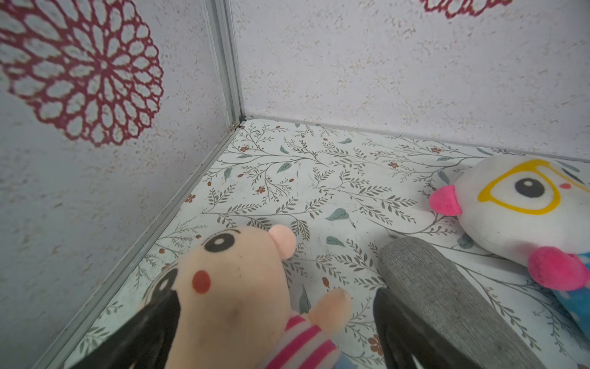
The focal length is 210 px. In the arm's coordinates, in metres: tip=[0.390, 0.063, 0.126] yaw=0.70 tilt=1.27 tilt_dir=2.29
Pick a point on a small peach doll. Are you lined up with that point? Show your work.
Small peach doll: at (235, 287)
Where the gripper would land if lowered vertically: (287, 328)
Offset right in the picture ≈ -0.031 m
Offset up in the picture ≈ 0.016 m
Picture right, in the arm's axes = (cos(yaw), sin(yaw)) = (cos(0.70), sin(0.70)) = (0.765, 0.644)
Picture up, in the arm's axes = (-sin(yaw), cos(yaw)) = (-0.644, 0.765)
Move = offset right × picture right + offset up × picture up = -0.031 × (0.765, 0.644) + 0.016 × (-0.644, 0.765) = (-0.034, -0.008) m
New position = tip + move = (0.390, 0.063) + (-0.034, -0.008) = (0.356, 0.055) m
Length of the move = √((-0.034)² + (-0.008)²) = 0.035 m
Lined up (within 0.02 m)? 0.035 ≥ 0.02, so no
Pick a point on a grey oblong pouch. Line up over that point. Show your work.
Grey oblong pouch: at (446, 303)
Where the gripper would land if lowered vertically: (287, 328)
Offset right in the picture ≈ 0.125 m
Offset up in the picture ≈ 0.020 m
Picture right, in the arm's axes = (cos(yaw), sin(yaw)) = (cos(0.70), sin(0.70)) = (0.765, 0.644)
Picture up, in the arm's axes = (-sin(yaw), cos(yaw)) = (-0.644, 0.765)
Move = offset right × picture right + offset up × picture up = 0.125 × (0.765, 0.644) + 0.020 × (-0.644, 0.765) = (0.083, 0.096) m
New position = tip + move = (0.390, 0.063) + (0.083, 0.096) = (0.473, 0.159) m
Length of the move = √(0.083² + 0.096²) = 0.127 m
Lined up to begin with (within 0.02 m)? 0.127 ≥ 0.02, so no
